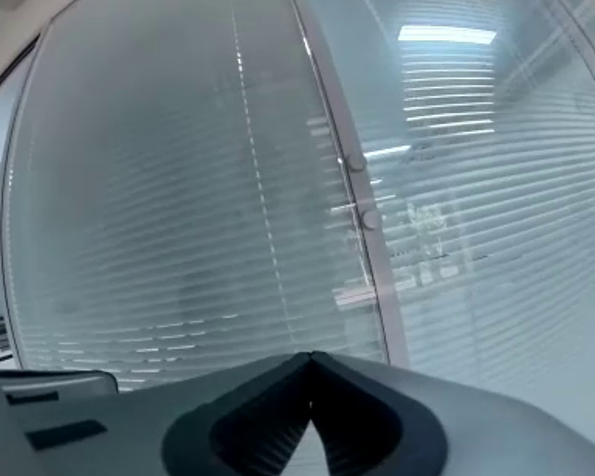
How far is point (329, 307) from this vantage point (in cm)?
40.1

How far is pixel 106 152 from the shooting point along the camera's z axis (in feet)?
1.55

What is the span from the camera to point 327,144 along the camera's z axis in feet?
1.37

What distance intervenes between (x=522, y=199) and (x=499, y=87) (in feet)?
0.91

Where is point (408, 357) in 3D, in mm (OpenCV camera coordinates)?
(201, 219, 373)

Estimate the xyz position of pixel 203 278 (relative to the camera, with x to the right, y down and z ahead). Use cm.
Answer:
(-18.0, 7.7, 43.0)

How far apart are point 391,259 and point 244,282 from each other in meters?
0.27

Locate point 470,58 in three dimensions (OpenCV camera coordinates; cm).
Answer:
(41.0, -43.7, 39.8)

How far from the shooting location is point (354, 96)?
41.6 cm

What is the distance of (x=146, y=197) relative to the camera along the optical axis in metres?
0.45

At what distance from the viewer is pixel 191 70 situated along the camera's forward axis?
462mm

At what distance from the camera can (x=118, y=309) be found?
0.45 metres

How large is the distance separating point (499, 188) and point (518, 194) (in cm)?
5.3

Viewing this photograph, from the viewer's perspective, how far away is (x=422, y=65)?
40.9 cm

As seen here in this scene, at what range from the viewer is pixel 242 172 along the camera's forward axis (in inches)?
17.08

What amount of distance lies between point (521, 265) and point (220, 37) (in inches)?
33.67

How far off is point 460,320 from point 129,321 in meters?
0.69

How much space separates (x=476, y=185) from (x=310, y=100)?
37.0 cm
